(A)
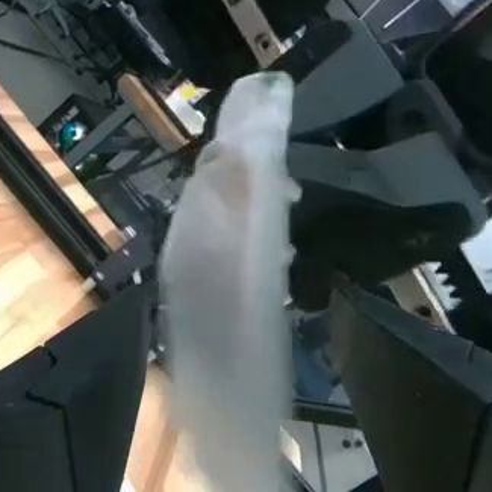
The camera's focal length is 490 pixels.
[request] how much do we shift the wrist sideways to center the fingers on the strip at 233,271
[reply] left by 0.4 cm
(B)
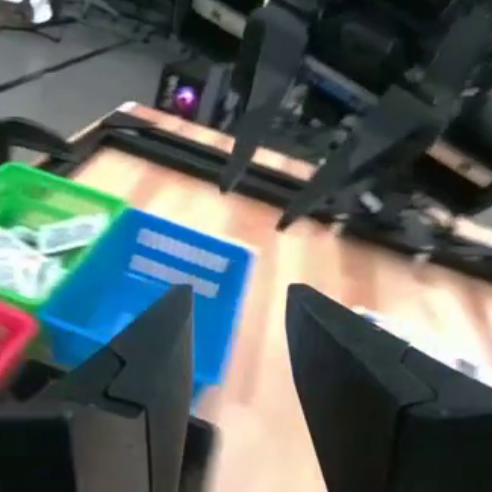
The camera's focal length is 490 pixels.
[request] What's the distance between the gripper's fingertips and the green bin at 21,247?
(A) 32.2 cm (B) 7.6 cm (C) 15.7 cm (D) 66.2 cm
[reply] A
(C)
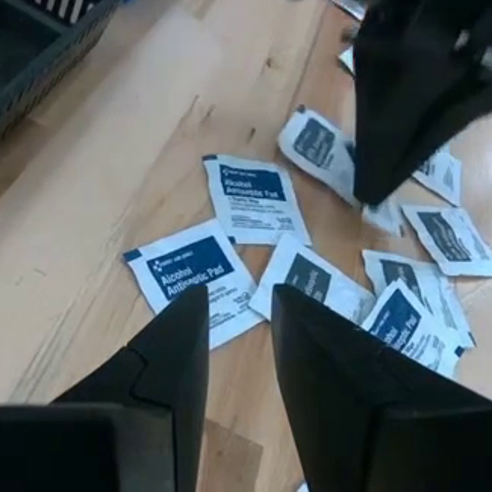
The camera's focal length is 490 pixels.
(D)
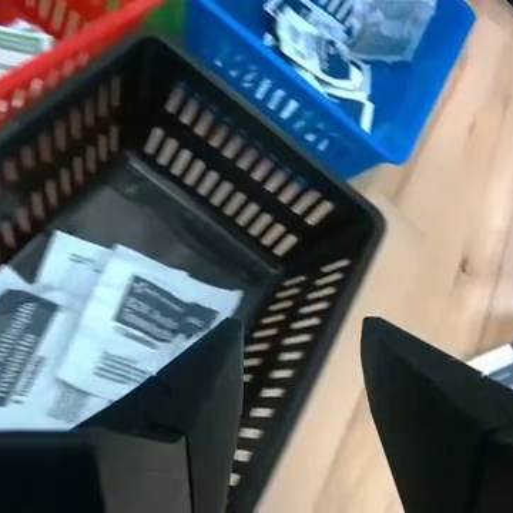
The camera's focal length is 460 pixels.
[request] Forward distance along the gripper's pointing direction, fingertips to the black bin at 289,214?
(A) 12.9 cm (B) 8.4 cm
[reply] B
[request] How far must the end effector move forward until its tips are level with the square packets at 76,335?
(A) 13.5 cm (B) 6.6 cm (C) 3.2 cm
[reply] C
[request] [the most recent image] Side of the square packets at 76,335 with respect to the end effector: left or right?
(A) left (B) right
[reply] A
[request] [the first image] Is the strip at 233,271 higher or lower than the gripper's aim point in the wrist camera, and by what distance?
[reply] up by 1.9 cm
